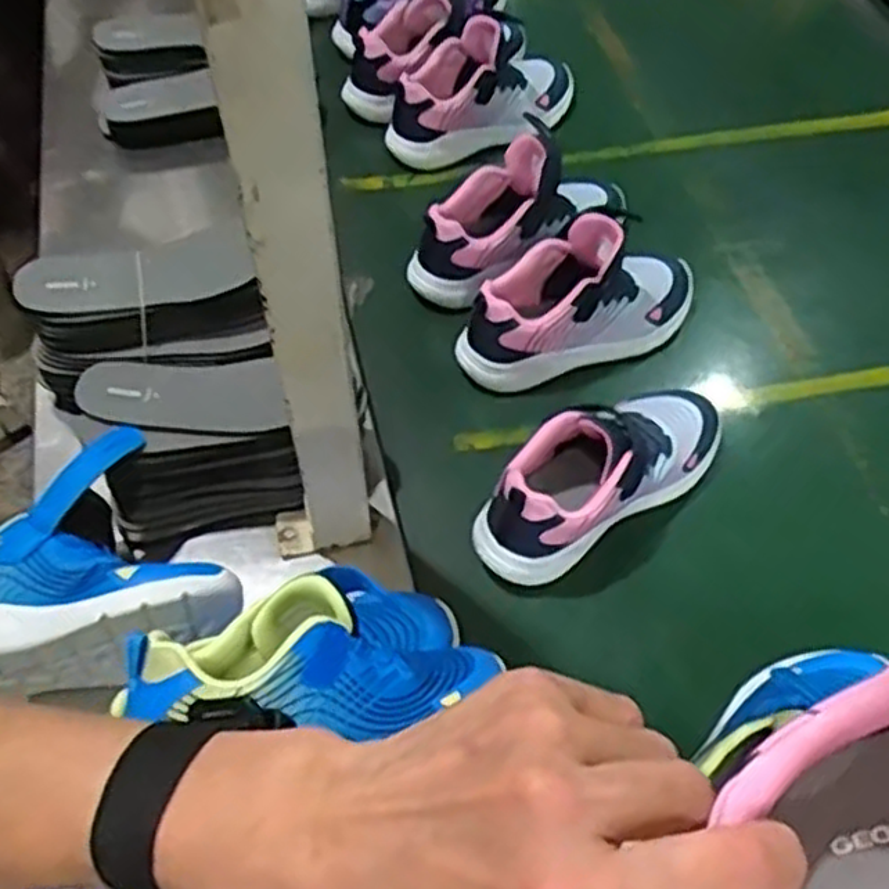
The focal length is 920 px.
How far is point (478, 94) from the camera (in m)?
0.915
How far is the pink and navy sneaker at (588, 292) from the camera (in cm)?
78.3
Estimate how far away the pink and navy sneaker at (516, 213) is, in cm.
84.2
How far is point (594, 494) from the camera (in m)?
0.649
